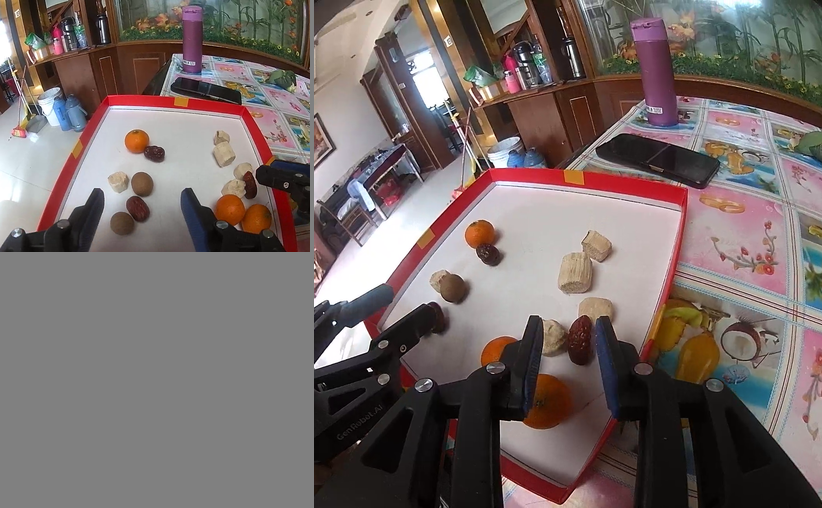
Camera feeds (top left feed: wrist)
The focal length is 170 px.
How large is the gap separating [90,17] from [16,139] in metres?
1.625

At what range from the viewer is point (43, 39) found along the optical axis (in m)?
1.356

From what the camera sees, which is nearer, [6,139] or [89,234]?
[89,234]

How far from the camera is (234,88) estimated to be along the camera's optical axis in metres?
0.414

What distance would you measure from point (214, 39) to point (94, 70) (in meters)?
1.040

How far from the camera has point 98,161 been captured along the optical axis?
203 mm

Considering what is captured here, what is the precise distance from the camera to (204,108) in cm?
28.6

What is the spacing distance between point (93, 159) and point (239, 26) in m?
1.472

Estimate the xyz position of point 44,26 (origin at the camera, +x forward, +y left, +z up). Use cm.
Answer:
(137.6, 123.6, 124.2)

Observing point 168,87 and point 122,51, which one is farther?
point 122,51

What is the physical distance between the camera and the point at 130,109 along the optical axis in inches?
11.79

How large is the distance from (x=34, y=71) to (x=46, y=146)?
35.08 inches

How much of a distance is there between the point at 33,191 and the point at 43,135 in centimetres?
74.4

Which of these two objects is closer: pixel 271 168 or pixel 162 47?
pixel 271 168

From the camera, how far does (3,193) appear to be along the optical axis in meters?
0.917

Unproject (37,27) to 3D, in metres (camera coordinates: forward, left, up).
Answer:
(1.295, 1.279, 1.191)

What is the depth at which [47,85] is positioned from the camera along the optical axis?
5.371ft

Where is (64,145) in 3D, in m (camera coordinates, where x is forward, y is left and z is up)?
(1.382, 0.847, -0.162)

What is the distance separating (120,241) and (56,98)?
1628 mm

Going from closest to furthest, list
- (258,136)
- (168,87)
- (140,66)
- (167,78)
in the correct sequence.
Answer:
(258,136)
(168,87)
(167,78)
(140,66)

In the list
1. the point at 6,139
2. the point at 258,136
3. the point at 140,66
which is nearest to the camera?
the point at 258,136

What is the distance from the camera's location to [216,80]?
17.89 inches

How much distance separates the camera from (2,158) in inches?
49.76
